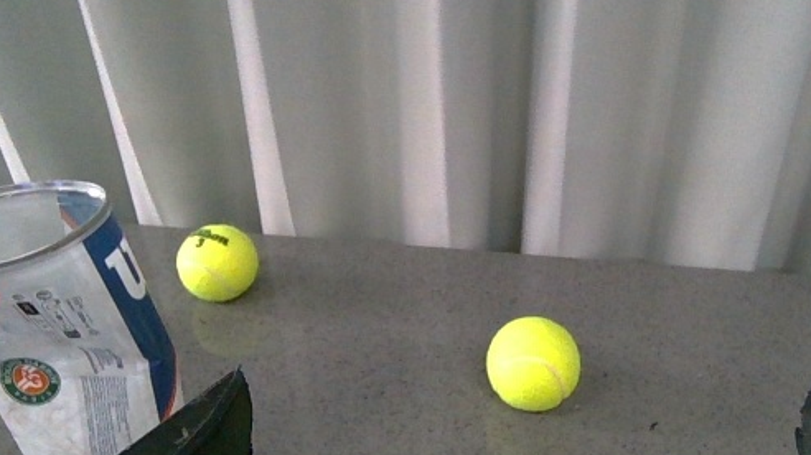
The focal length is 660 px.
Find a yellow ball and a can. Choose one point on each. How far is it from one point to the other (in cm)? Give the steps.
Yellow ball: pixel (216, 254), depth ≈ 56.5 cm
Can: pixel (37, 272), depth ≈ 25.4 cm
Difference across the image ≈ 4.5 cm
Depth difference = 56.5 - 25.4 = 31.1 cm
Distance = sqrt(difference across the image^2 + depth difference^2) = sqrt(4.5^2 + 31.1^2) = 31.4 cm
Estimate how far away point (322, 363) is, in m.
0.53
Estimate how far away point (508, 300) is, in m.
0.60
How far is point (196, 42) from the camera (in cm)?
63.3
